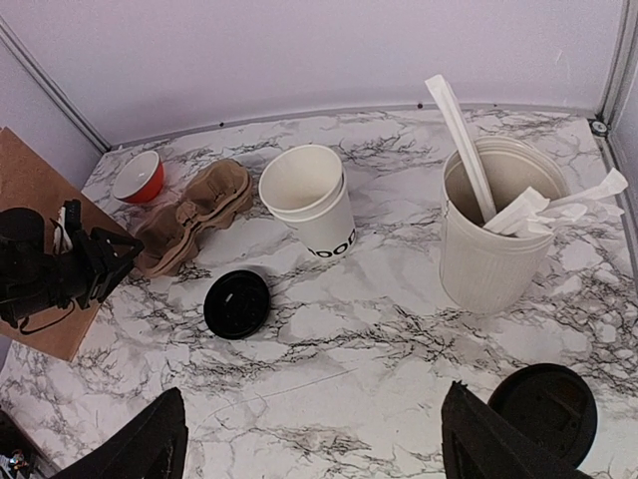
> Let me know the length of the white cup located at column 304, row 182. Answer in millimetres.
128 millimetres
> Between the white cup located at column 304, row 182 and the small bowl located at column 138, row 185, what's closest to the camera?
the white cup
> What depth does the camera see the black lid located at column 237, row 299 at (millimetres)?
429 millimetres
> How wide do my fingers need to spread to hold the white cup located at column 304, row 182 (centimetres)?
7.5 centimetres
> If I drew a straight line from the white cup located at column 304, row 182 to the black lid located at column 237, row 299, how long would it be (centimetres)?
17.5 centimetres
